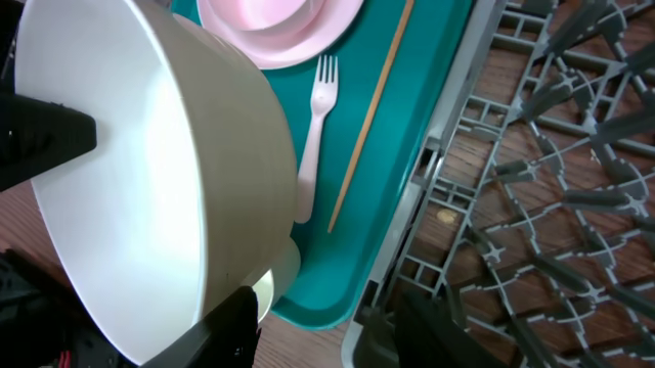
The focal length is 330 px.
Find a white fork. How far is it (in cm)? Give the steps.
Pixel: (325, 81)
Opposite edges: (301, 223), (331, 56)
Span in pixels = sqrt((331 - 301)^2 + (223 - 56)^2) = 170 px
Real span: about 16.1 cm
Depth = focal length * real span / span in pixels = 330 * 16.1 / 170 = 31.3 cm
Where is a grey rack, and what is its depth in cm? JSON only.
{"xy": [585, 88], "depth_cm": 23.4}
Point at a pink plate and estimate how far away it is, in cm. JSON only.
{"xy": [276, 51], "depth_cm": 33.0}
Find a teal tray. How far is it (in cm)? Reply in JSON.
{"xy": [317, 305], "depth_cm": 31.8}
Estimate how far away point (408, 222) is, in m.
0.21
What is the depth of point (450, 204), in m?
0.27
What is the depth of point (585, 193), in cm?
22.0
